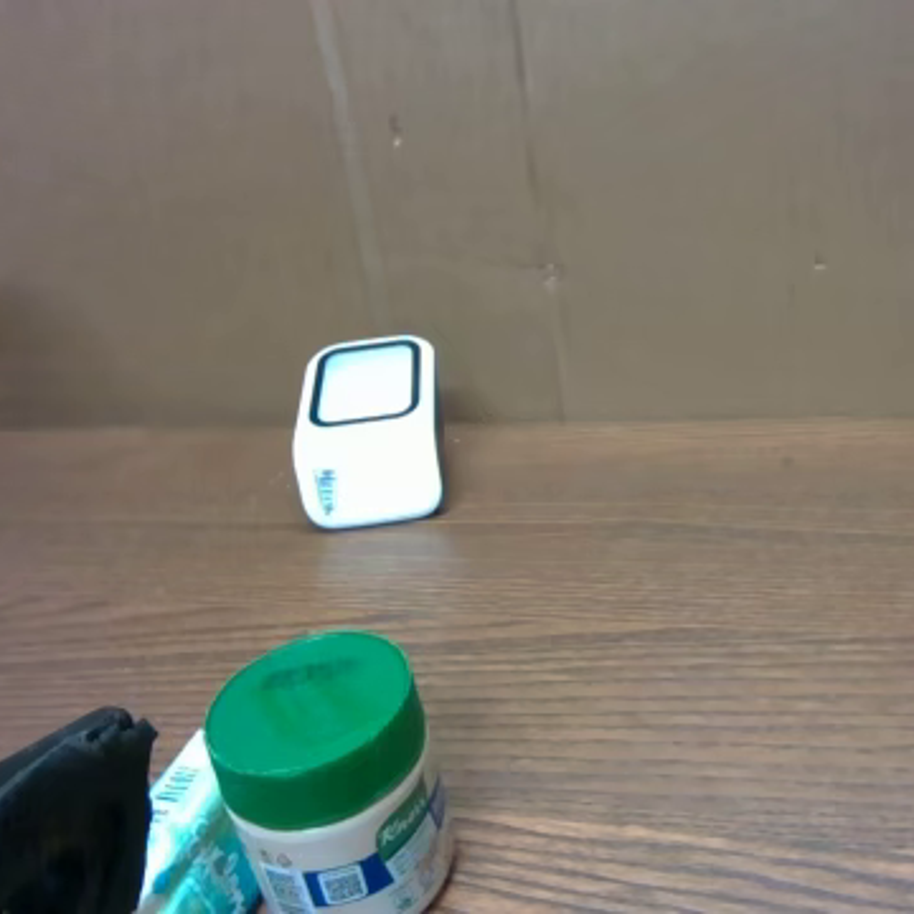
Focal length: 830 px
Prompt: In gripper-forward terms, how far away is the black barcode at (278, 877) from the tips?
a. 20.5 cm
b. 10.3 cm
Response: b

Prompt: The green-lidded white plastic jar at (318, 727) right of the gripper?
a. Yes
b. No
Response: b

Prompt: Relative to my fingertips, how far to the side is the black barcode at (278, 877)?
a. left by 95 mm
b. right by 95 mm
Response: a

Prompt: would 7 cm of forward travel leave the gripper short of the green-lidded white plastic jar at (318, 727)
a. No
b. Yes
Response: b

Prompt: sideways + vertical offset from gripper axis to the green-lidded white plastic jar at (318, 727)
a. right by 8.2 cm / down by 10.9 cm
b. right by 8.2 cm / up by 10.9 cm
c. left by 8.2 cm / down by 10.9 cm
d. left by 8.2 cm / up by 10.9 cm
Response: c

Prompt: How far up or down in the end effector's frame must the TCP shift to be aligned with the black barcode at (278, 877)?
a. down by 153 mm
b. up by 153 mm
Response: a

